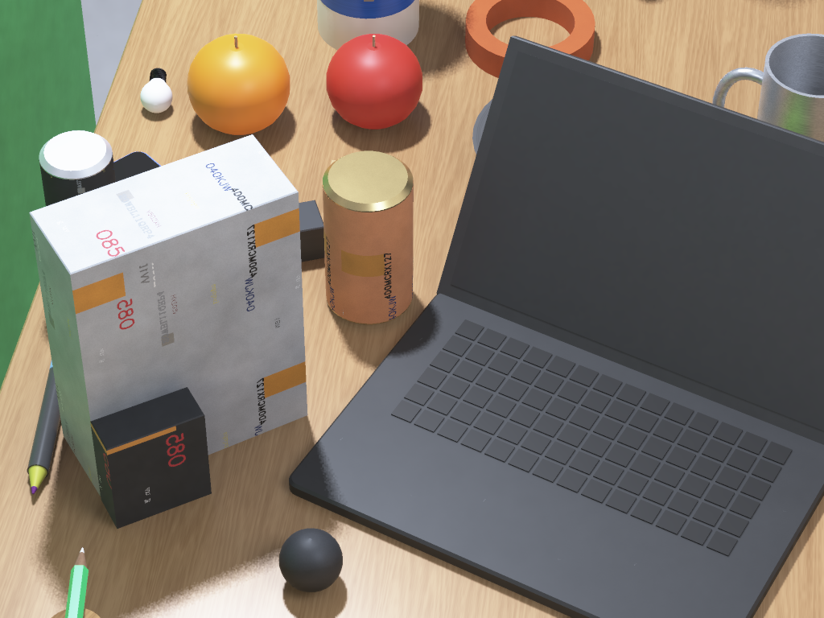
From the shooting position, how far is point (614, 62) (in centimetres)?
194.6

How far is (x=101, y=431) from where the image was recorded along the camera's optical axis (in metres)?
1.528

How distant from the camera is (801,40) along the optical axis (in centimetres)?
178.8

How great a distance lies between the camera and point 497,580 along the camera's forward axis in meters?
1.535

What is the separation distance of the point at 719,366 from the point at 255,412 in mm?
334

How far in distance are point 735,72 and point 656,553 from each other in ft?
1.416

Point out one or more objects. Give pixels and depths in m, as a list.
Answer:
- bulb (156, 92): 1.876 m

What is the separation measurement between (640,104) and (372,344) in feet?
0.879

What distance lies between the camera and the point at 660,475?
1593 mm

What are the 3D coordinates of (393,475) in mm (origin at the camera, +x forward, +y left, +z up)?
(1594, 13, -116)

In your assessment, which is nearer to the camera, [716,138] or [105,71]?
[716,138]

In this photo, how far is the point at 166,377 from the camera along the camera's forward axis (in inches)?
60.97

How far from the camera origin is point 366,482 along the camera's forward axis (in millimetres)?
1589

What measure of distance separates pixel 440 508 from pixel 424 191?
343 mm

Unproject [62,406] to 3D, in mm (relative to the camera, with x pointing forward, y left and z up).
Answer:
(1603, 245, -69)

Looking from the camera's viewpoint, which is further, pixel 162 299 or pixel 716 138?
pixel 716 138

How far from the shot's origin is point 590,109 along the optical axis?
1.655 m
